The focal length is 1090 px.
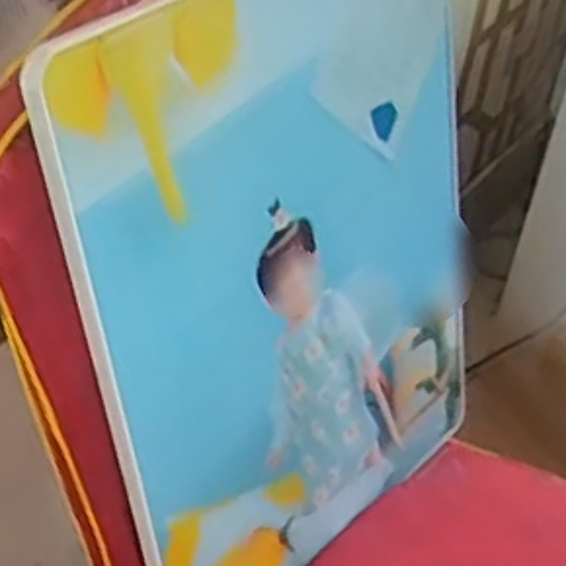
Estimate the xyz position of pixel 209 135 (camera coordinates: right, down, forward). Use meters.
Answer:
(-0.046, -0.093, 0.696)

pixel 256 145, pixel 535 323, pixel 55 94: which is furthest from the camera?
pixel 535 323

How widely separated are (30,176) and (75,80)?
5.9 cm

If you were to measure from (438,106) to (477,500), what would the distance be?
35.4 cm

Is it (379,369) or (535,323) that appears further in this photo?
(535,323)

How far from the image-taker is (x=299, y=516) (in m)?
0.892

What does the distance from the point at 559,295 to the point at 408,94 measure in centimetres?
79.9

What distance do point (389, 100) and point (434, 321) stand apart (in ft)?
0.754

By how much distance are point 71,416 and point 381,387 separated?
345 millimetres

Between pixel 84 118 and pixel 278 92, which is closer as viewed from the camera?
pixel 84 118

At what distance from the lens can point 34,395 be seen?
2.209ft

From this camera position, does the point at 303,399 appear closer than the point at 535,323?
Yes

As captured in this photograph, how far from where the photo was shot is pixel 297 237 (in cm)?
79.6

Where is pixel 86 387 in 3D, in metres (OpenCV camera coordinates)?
(-0.125, 0.066, 0.687)

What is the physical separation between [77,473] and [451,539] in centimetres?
38.7

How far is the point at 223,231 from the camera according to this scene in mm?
730

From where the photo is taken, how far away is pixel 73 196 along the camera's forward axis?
0.624 meters

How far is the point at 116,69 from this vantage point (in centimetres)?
62.2

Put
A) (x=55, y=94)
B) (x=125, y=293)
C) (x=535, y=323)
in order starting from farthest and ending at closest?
(x=535, y=323) → (x=125, y=293) → (x=55, y=94)

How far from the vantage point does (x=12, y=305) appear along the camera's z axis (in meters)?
0.636

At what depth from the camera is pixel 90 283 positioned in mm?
654

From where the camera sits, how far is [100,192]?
2.087ft

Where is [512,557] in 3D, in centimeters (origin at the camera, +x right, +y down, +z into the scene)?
(19.8, 23.7, 93.5)
